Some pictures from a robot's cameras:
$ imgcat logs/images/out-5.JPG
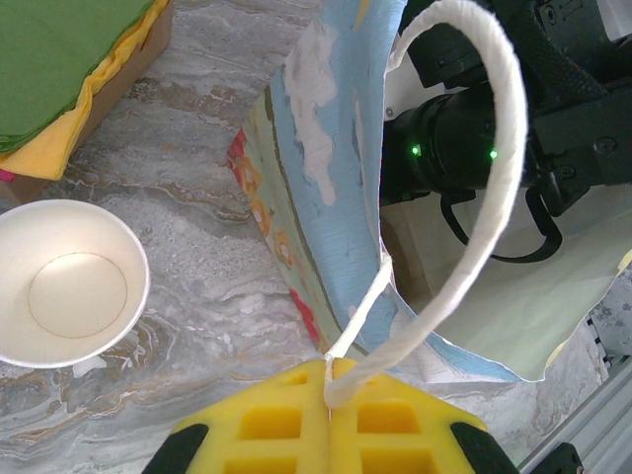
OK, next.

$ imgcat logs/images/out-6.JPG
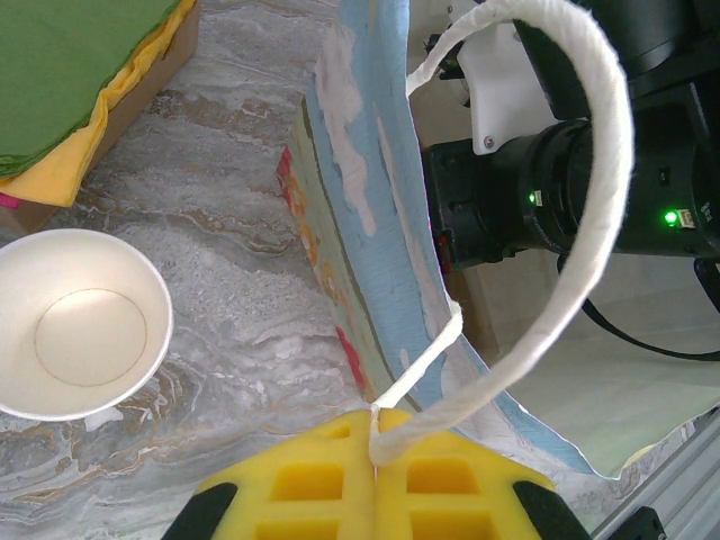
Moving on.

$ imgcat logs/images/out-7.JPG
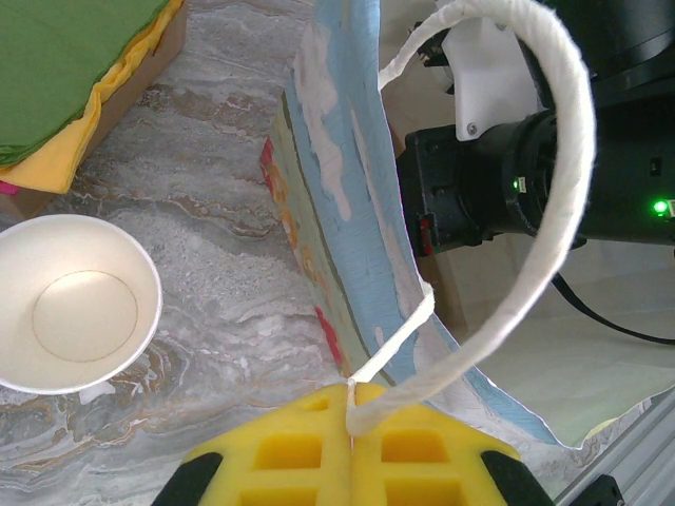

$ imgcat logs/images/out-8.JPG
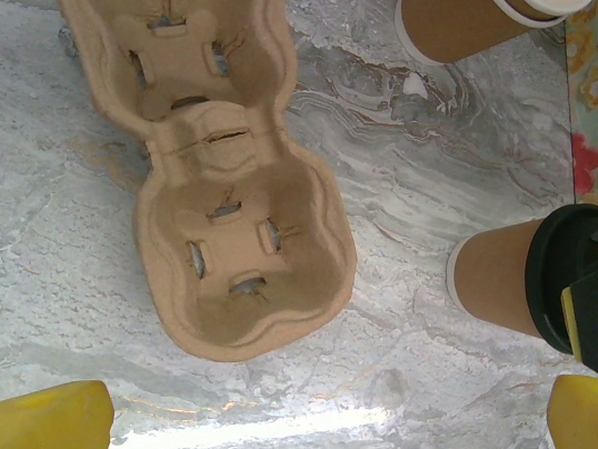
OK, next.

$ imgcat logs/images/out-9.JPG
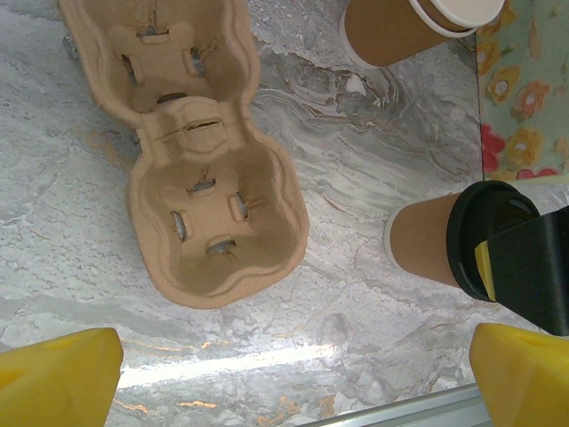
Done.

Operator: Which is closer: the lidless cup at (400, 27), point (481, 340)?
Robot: Point (481, 340)
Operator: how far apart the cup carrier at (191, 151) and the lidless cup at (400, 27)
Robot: 17.6cm
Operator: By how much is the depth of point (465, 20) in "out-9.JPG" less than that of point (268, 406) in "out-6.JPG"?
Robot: 10.7cm
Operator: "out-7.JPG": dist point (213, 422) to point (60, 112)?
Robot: 23.9cm
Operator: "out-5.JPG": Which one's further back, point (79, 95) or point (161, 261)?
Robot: Point (161, 261)
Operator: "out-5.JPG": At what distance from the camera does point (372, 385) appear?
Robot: 7.6cm
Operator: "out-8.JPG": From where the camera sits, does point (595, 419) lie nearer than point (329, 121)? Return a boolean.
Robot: True
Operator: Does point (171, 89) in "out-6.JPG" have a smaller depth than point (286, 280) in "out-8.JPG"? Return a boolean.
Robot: False
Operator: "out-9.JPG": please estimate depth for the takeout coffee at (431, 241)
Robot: 25.4cm
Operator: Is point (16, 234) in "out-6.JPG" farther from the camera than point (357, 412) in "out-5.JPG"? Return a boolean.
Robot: True
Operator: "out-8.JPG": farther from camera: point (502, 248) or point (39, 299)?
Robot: Point (502, 248)
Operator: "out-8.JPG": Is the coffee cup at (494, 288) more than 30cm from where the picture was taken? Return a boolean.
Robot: False
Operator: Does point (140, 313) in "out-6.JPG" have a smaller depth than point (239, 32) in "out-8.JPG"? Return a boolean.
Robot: False
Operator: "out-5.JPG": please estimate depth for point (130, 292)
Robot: 28.6cm
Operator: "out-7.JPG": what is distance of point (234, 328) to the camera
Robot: 33.8cm
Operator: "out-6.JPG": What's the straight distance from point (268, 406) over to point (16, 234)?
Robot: 20.7cm
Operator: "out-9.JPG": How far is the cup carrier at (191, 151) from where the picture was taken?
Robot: 20.5cm
